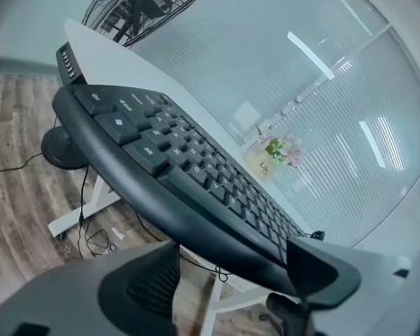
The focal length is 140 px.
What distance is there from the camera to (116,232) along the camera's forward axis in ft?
2.242

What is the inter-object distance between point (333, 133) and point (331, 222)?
53.5 cm

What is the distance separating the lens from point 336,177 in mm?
538

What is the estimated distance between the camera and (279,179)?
0.640 metres

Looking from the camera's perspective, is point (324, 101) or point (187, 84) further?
point (187, 84)

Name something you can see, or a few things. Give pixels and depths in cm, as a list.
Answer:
- pale card [261,164]: 40.6 cm

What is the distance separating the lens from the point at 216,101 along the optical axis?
65.9 centimetres

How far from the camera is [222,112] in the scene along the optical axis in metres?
0.662

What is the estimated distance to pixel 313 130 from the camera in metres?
0.538

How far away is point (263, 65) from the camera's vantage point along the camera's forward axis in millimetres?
550

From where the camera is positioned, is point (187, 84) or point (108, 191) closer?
point (187, 84)

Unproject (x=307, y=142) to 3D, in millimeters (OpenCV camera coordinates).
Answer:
(476, -131, 561)

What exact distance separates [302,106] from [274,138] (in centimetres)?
37.6

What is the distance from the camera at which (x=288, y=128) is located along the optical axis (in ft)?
1.894

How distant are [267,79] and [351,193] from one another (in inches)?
31.49

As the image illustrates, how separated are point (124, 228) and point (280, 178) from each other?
94.4 centimetres

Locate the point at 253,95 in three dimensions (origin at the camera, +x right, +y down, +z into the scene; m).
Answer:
(0.203, -0.361, 0.599)
